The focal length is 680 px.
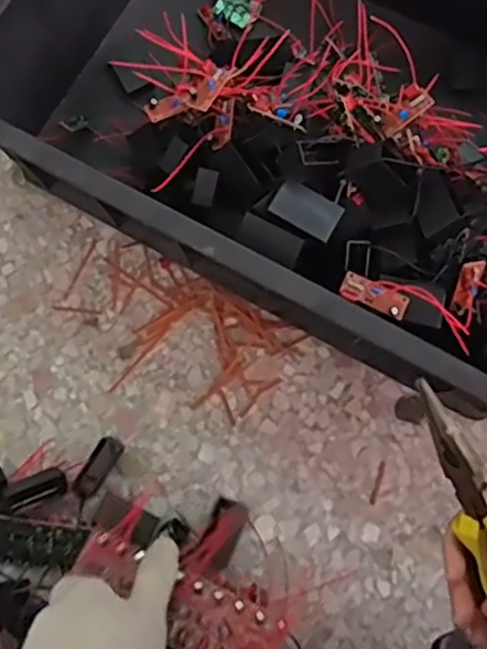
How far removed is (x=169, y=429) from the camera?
0.637 metres

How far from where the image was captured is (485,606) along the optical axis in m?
0.422

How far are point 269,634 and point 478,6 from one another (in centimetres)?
54.2

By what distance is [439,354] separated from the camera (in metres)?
0.465

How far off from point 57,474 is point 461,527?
1.106 ft

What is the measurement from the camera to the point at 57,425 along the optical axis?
2.114ft

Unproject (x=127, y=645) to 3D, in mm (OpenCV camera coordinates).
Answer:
(-66, 176, 450)

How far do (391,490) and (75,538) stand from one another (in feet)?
0.858

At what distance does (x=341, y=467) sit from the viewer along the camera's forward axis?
0.628m

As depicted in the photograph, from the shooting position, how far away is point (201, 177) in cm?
51.6

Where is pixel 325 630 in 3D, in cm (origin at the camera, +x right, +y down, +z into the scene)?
(6.7, 23.2, 61.4)

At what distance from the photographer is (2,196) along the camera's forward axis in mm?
670

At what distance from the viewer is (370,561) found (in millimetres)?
620

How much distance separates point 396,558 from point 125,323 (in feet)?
0.996

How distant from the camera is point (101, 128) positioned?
650 millimetres

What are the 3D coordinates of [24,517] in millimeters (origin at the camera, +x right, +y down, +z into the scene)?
(-174, 145, 607)

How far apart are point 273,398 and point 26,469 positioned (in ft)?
0.720

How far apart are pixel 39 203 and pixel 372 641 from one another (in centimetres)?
47.7
